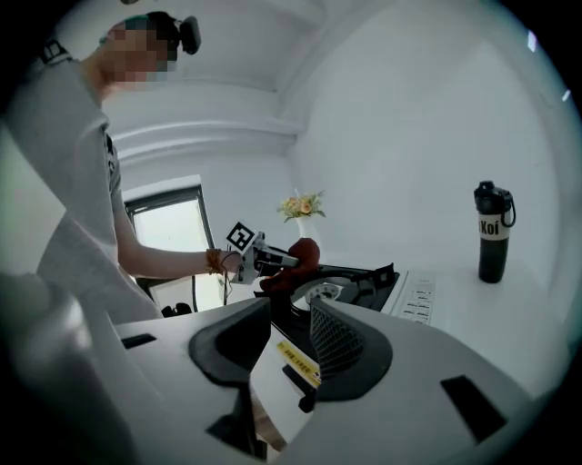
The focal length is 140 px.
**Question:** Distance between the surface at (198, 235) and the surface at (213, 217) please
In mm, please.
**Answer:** ~386 mm

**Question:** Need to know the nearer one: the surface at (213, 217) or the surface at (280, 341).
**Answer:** the surface at (280, 341)

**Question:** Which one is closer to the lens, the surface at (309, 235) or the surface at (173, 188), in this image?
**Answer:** the surface at (309, 235)

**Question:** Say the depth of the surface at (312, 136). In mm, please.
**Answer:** ~1194 mm

